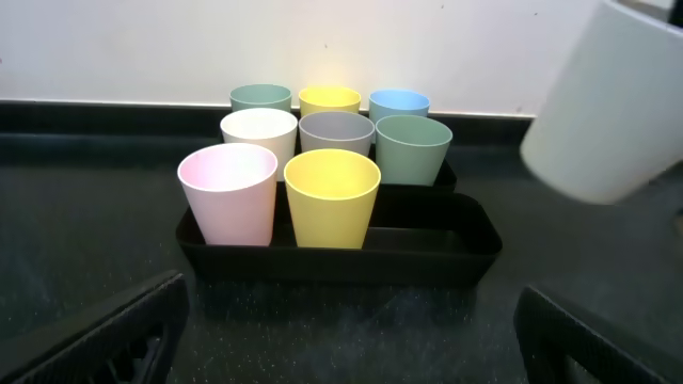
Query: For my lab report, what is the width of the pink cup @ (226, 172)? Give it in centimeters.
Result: Something like 6.6 cm.
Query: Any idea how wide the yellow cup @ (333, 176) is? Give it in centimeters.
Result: Best guess: 6.3 cm.
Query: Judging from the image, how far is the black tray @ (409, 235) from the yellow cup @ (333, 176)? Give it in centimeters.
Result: Somewhere around 10.4 cm.
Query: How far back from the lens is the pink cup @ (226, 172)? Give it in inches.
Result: 11.8 in.
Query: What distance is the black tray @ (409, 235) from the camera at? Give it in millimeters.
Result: 346 mm or so.
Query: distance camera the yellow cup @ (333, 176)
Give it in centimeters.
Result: Its depth is about 30.2 cm.
